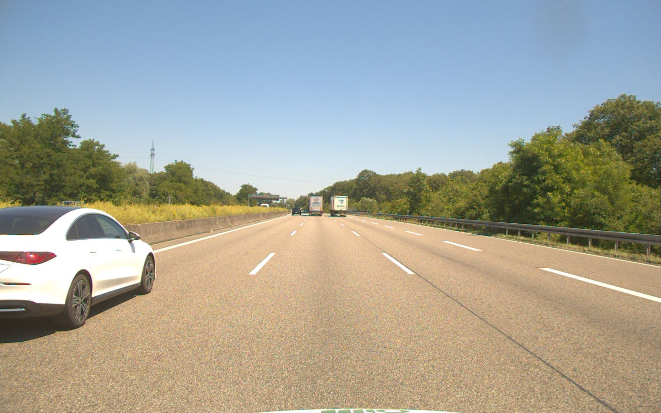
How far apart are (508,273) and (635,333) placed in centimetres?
647

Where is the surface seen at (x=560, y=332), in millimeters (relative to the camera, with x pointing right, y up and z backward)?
(2792, -1537, -6897)

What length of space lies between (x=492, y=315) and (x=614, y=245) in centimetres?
1839

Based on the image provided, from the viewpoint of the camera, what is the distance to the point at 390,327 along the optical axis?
7.14 metres

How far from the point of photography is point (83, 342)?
6165 millimetres

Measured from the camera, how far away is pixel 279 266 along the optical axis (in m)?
14.1

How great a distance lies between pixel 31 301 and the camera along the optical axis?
580 centimetres

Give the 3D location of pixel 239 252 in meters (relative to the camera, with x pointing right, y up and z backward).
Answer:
(-3.23, -1.57, -18.57)

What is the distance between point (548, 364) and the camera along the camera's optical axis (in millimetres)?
5499

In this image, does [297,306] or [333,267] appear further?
[333,267]

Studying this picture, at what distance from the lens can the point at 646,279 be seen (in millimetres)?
12497

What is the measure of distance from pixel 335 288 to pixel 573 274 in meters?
6.31

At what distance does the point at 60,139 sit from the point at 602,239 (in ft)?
215

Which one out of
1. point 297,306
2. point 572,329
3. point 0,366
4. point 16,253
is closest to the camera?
point 0,366

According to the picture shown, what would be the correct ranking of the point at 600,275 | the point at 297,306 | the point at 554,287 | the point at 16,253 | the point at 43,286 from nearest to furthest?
the point at 16,253
the point at 43,286
the point at 297,306
the point at 554,287
the point at 600,275

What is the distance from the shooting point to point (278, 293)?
9.91m

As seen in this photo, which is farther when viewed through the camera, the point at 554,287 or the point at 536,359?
the point at 554,287

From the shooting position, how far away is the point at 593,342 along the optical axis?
6404 millimetres

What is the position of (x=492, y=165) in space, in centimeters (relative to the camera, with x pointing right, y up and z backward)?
(1097, 254, -3887)

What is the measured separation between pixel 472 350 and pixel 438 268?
814 cm

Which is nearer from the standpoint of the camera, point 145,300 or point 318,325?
point 318,325

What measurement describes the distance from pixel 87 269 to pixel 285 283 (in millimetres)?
4742

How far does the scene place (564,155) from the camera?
32.9 meters
